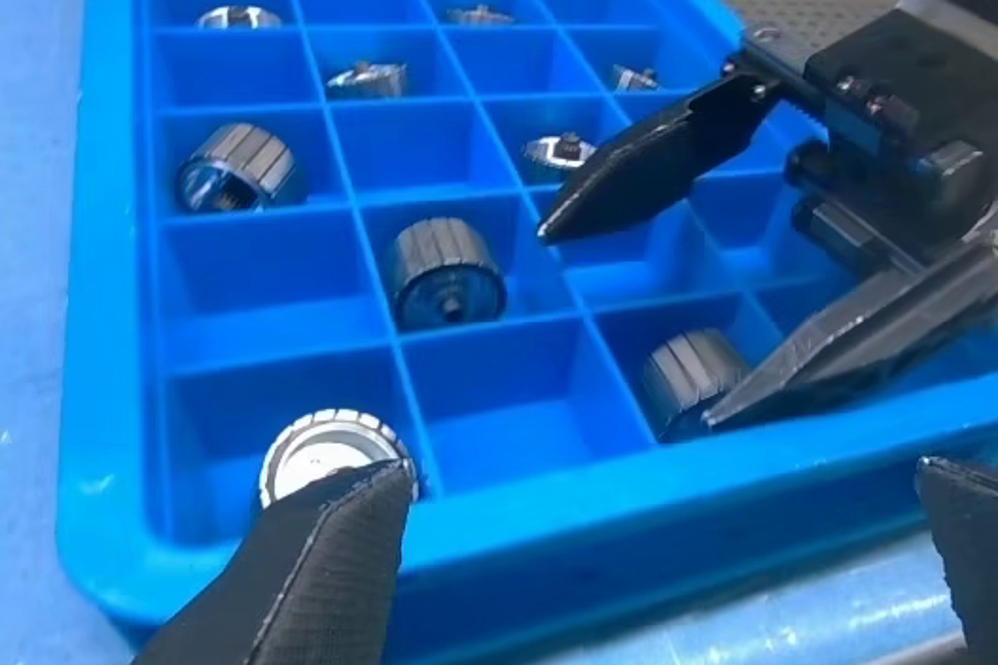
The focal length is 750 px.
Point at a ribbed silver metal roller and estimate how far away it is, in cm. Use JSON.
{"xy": [245, 171], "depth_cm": 23.1}
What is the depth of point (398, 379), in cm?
19.4
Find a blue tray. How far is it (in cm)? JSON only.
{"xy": [224, 326], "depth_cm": 22.9}
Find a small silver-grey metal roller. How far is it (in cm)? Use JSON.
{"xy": [694, 366], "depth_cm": 21.5}
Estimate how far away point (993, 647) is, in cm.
8.6
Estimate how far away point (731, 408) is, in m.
0.171
